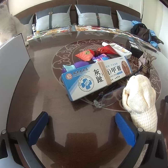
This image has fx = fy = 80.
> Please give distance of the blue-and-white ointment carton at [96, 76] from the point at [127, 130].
88 mm
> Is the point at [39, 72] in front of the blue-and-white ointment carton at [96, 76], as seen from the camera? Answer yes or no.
No
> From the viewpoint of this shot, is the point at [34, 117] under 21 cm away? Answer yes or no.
Yes
